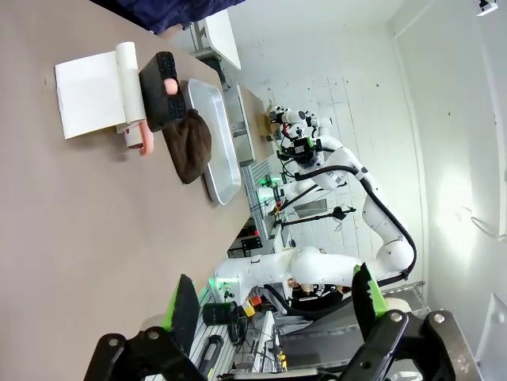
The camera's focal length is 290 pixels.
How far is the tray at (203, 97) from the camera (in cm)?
86.8
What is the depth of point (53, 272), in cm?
25.0
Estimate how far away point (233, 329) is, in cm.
107.8
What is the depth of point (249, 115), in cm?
224.9
